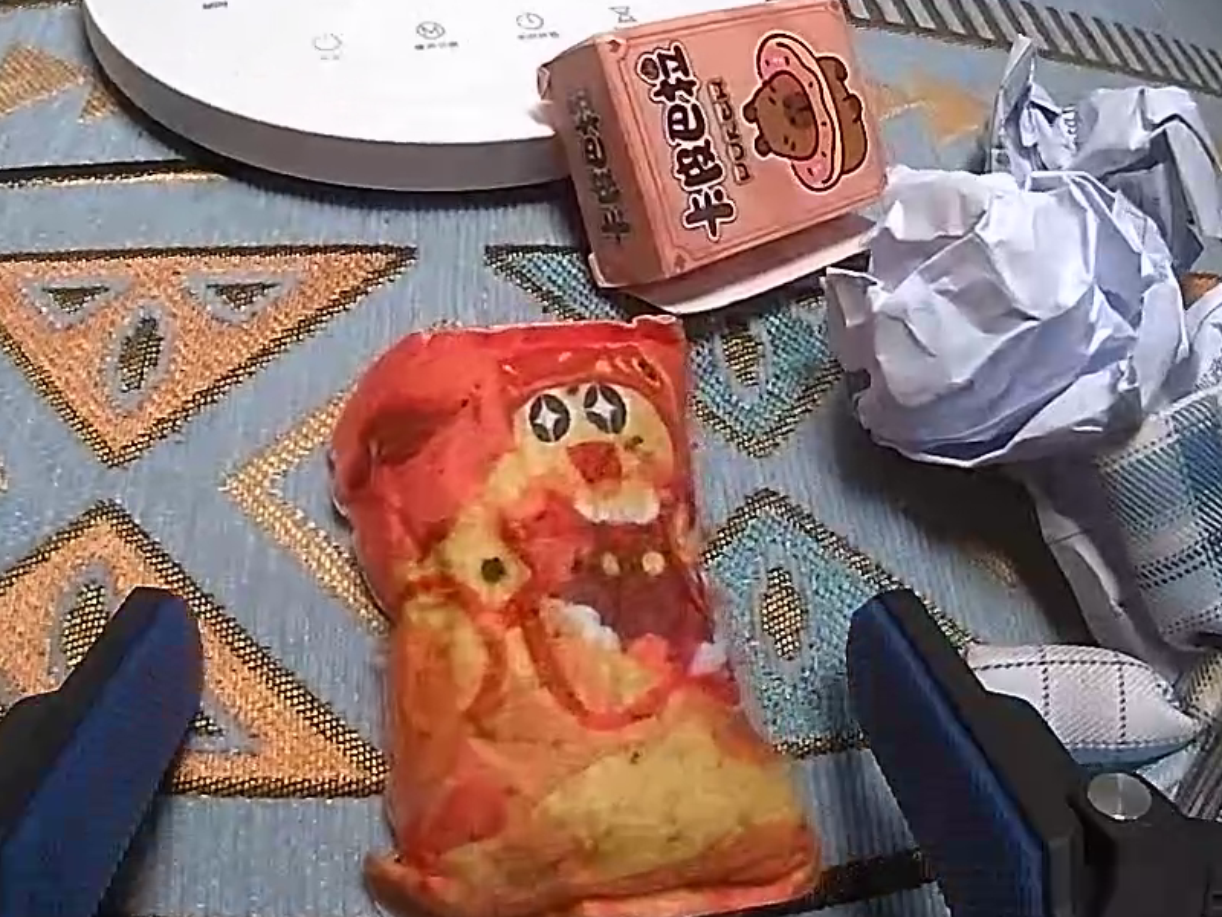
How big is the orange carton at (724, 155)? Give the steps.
Real span ≈ 4.7 cm
Opposite edges: (686, 19), (762, 289)
Span in pixels = √((762 − 686)² + (289 − 19)²) = 280 px
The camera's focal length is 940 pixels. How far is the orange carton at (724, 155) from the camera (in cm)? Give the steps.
Distance = focal length × real span / span in pixels = 940 × 4.7 / 280 = 15.8 cm
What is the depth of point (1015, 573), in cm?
13.8
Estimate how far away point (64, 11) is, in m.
0.192
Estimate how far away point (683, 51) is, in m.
0.145
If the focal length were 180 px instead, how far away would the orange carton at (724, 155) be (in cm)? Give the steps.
Distance = focal length × real span / span in pixels = 180 × 4.7 / 280 = 3.0 cm
